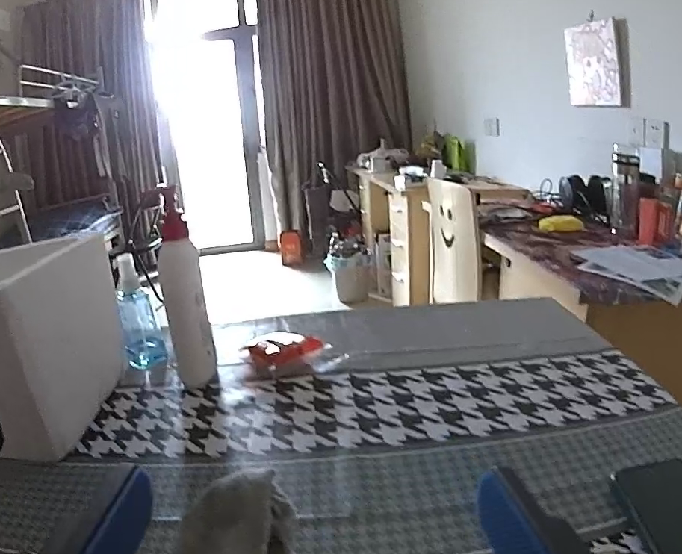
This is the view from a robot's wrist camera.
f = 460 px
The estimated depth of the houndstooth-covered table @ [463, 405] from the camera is 38.5 cm.
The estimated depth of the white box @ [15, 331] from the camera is 27.8 cm.
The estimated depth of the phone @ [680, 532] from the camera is 19.8 cm.
